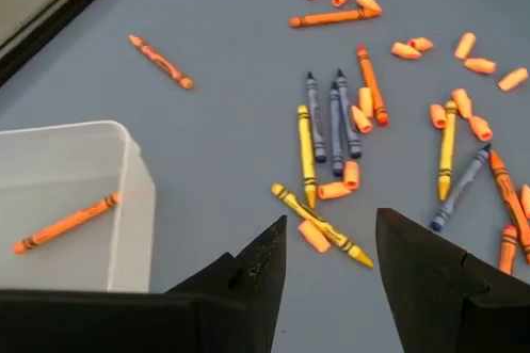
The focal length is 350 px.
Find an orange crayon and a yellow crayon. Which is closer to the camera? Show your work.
Orange crayon: pixel (156, 58), depth: about 32.7 cm
Yellow crayon: pixel (284, 194), depth: about 26.3 cm
Depths: 26.3 < 32.7
Closer: yellow crayon
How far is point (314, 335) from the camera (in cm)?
22.6
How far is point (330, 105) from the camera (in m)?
0.30
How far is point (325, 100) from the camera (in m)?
0.31
